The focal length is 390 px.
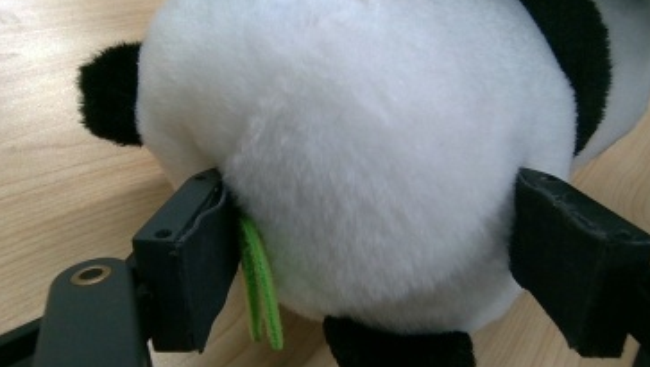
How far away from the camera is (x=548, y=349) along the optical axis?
16.4 centimetres

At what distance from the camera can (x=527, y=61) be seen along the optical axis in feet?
0.32

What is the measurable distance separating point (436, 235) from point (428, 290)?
0.01 m

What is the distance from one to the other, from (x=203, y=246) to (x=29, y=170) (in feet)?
0.39

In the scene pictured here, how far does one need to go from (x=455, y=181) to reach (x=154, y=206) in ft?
0.39

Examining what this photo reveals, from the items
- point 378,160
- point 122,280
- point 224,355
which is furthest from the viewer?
point 224,355

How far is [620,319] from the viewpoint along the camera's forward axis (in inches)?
2.54

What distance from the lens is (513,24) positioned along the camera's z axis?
0.10 metres

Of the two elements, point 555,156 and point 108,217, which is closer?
point 555,156

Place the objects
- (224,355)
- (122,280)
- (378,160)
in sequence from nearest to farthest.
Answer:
(122,280) < (378,160) < (224,355)

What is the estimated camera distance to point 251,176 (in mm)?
85

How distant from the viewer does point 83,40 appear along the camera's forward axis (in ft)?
0.67

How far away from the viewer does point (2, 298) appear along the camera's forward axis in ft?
0.39

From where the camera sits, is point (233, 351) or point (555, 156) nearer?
point (555, 156)

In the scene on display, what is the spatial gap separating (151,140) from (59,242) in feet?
0.21

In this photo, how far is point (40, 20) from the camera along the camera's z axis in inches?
7.99

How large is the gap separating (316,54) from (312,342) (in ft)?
0.33

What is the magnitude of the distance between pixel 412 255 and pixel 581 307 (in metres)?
0.03

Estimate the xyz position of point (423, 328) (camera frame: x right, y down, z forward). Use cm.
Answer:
(2.2, 3.2, 8.6)

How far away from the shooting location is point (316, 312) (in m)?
0.09

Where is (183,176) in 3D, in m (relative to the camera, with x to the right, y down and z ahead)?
(-0.038, -0.002, 0.105)

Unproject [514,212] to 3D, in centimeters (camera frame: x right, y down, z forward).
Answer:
(4.2, 0.6, 8.5)
